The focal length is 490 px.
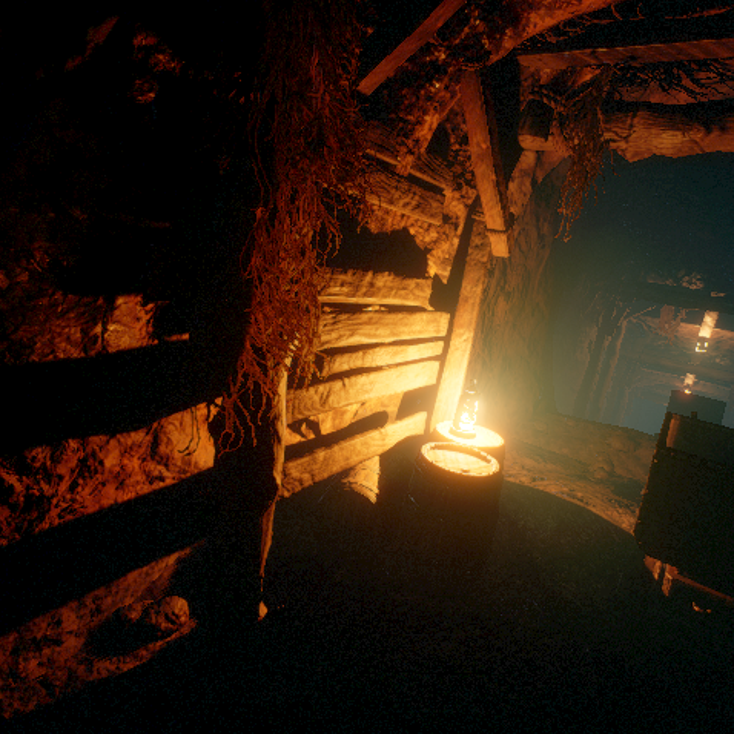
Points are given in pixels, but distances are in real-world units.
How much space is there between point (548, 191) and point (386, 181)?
14.7ft

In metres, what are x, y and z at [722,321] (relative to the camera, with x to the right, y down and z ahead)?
(9.45, -1.24, 12.89)

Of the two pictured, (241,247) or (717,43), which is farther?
(717,43)

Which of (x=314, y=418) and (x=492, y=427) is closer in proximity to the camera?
(x=314, y=418)

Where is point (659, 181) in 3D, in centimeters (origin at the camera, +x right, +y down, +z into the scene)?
(516, -328, 840)

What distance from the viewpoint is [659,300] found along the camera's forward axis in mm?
11387

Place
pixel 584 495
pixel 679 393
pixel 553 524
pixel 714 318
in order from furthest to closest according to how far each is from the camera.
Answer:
pixel 714 318 > pixel 679 393 > pixel 584 495 > pixel 553 524

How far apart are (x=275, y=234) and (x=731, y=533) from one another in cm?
340

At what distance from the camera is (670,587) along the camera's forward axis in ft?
11.8

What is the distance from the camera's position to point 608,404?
1741 centimetres

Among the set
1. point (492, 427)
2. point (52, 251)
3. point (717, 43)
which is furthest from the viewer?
point (492, 427)

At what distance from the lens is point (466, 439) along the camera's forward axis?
4.28m

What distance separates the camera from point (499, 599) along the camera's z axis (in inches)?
149

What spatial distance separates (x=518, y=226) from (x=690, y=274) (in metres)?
7.28

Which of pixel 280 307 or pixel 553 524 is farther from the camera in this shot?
pixel 553 524

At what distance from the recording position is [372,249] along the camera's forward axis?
3687 mm

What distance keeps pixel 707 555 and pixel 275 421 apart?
2.98 meters

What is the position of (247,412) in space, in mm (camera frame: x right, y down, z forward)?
(-592, 218, 2483)

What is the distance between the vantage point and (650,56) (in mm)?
3311

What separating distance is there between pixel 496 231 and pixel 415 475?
2.24m

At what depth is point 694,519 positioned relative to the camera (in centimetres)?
333

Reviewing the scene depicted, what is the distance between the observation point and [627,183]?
28.7ft

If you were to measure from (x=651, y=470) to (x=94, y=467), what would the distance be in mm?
3504
